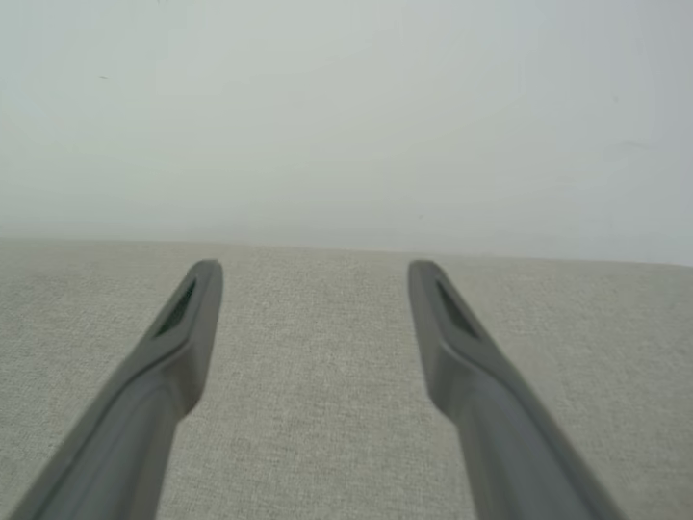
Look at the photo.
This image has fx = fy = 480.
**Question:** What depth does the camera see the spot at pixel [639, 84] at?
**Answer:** 52.9 centimetres

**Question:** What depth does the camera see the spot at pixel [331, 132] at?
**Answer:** 59.2 centimetres

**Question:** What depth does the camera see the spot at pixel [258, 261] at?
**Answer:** 46.7 centimetres

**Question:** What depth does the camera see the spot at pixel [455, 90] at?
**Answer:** 55.1 centimetres

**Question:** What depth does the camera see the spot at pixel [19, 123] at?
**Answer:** 63.4 centimetres

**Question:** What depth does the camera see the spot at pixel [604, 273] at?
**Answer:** 45.2 centimetres

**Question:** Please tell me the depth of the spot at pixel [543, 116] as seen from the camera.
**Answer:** 55.6 centimetres

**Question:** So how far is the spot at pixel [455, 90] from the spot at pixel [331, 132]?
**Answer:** 15.4 centimetres

